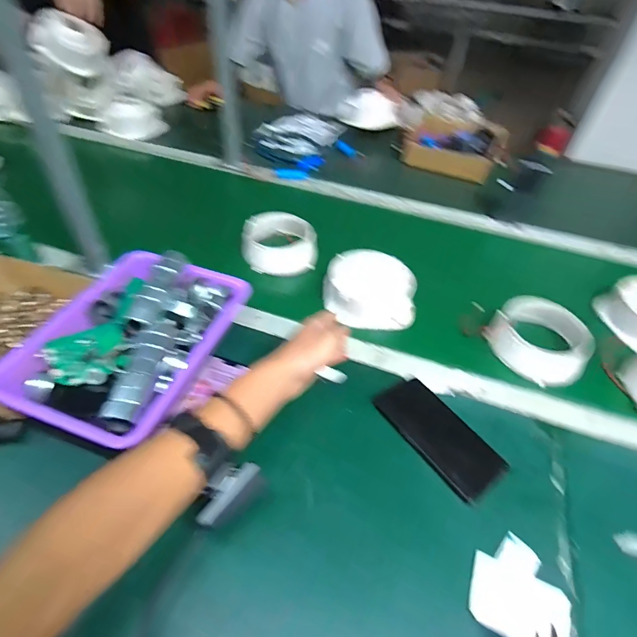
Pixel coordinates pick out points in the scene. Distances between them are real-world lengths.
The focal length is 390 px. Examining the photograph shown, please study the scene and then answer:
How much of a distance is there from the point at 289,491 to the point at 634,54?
2404mm

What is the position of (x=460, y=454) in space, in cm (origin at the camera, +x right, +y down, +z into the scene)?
(16.8, 16.2, 46.3)

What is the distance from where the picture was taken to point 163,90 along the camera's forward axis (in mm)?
1140

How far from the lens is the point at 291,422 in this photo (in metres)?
0.45

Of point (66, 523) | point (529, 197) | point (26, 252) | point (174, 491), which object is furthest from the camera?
point (529, 197)

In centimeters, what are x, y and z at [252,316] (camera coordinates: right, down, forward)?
(-9.5, -0.2, 56.5)

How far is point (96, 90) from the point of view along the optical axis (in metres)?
1.04

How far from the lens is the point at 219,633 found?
0.36 metres

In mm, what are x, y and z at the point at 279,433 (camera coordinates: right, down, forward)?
(-44, 130, 440)

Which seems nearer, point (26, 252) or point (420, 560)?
point (420, 560)

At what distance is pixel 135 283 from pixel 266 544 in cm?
36.7

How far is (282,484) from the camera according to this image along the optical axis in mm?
423

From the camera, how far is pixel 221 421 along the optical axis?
372 millimetres

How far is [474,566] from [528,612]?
0.06m

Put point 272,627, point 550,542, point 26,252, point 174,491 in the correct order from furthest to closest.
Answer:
point 26,252, point 550,542, point 272,627, point 174,491

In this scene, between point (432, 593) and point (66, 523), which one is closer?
point (66, 523)

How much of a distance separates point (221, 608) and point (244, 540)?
0.06 m

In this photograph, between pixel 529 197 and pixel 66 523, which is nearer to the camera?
pixel 66 523

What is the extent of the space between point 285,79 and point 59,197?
1.07 m

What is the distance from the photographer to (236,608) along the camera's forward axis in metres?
0.37

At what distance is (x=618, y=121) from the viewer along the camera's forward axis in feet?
6.40

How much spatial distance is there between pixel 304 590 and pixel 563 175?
222.9 cm

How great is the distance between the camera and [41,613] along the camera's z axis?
0.847 feet
